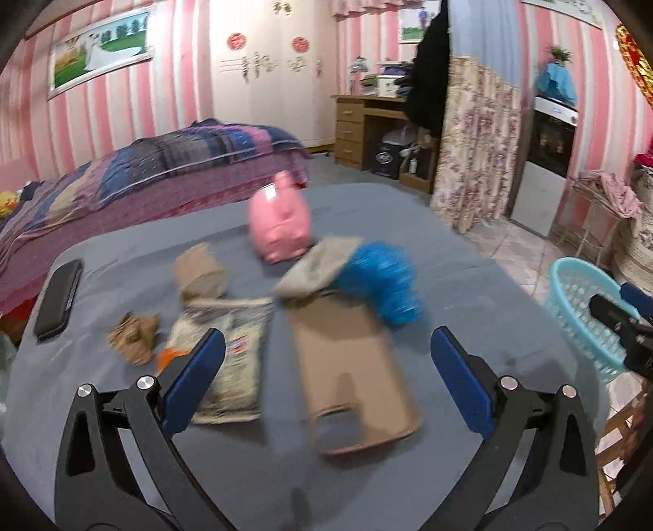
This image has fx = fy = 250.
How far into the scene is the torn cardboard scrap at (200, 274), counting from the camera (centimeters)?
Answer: 22.1 centimeters
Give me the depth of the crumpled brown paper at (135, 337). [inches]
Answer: 6.4 inches
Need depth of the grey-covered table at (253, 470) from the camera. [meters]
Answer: 0.118 meters
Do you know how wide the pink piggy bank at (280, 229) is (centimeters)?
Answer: 7.4 centimeters
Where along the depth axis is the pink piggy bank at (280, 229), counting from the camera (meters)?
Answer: 0.266 meters
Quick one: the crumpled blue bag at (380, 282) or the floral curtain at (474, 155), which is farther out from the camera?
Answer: the floral curtain
